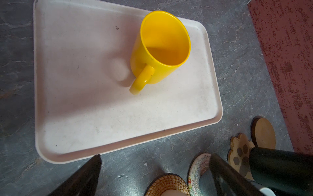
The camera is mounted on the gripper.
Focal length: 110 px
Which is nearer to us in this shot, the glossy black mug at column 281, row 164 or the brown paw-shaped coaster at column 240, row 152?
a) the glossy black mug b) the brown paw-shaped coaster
a
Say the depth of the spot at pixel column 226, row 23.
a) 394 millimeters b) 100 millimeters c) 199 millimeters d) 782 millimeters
a
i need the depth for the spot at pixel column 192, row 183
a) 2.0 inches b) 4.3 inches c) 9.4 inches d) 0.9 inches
c
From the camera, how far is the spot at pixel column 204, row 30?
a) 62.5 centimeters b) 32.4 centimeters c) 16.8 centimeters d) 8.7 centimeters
b
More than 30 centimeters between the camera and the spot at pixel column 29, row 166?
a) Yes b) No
b
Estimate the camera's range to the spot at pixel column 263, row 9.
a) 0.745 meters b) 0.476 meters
b
